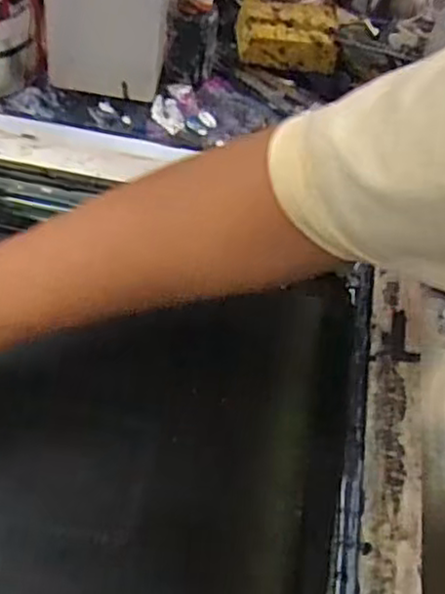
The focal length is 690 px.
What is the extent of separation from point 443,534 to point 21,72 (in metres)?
0.541

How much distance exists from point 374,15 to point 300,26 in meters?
0.160

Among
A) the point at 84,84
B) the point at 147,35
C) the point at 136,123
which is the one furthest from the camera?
the point at 84,84

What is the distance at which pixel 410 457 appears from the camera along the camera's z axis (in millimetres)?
403

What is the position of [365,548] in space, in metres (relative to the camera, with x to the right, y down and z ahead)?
(0.074, 0.128, 0.373)

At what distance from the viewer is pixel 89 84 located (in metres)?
0.733

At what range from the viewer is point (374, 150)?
32.1 centimetres

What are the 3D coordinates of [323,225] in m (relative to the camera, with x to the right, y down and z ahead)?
(0.053, -0.038, 0.362)

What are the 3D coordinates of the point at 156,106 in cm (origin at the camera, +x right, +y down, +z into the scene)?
(-5.9, -17.1, 60.0)

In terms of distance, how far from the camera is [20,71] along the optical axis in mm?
570

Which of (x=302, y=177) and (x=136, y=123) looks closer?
(x=302, y=177)

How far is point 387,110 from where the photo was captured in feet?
1.073

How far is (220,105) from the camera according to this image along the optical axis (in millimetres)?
614

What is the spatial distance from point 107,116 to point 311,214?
29.3 centimetres

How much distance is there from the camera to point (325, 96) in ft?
2.098

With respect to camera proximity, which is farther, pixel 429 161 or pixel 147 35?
pixel 147 35

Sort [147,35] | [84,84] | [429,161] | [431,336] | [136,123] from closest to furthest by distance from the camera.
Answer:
[429,161] → [431,336] → [136,123] → [147,35] → [84,84]

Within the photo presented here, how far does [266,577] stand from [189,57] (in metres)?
0.421

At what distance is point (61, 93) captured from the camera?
593mm

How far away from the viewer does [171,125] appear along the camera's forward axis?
589 millimetres

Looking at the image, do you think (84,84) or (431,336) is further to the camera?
(84,84)

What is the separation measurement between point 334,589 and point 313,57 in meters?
0.456

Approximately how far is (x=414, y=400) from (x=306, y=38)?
0.369 m
